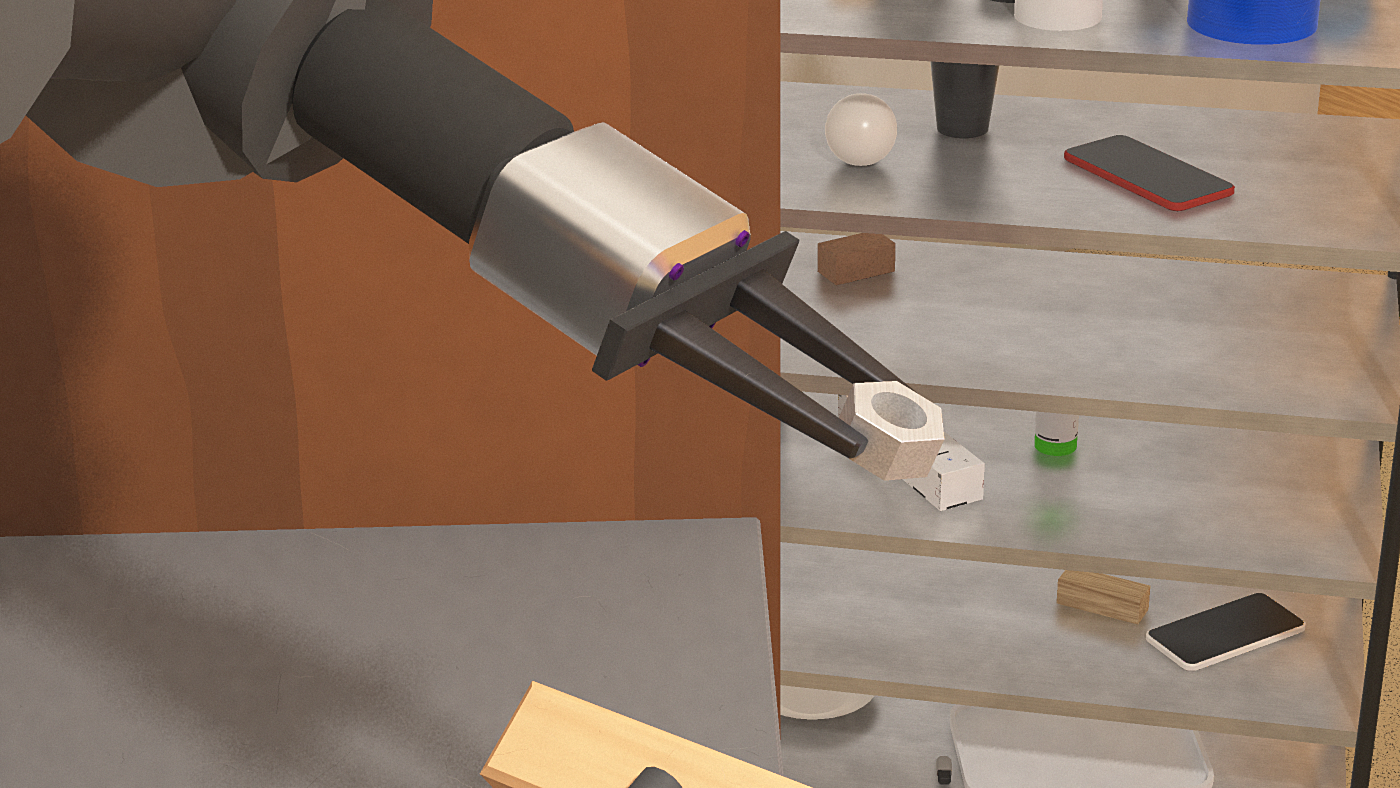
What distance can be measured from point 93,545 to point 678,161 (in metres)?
0.34

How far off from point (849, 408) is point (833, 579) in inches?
76.46

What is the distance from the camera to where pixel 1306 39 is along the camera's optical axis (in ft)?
6.96

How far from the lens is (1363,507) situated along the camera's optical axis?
2.40 meters

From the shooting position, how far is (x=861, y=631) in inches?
99.26

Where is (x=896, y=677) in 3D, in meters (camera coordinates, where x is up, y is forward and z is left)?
(-0.278, 2.447, -0.193)

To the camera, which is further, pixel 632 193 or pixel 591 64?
pixel 591 64

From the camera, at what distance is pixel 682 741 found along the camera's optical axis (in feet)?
1.83

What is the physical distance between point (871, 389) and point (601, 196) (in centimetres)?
9.2

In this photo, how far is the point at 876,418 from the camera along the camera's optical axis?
0.67 m

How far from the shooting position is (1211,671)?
244.8 centimetres

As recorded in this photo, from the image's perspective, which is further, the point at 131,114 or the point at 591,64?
the point at 591,64

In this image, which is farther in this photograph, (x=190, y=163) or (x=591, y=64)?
(x=591, y=64)

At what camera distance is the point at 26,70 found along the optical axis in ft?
1.74

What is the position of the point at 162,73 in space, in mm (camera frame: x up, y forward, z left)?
(93, 726, 156)

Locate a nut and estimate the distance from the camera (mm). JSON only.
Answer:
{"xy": [894, 429], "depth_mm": 670}

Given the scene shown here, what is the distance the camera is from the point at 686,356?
67.9 centimetres
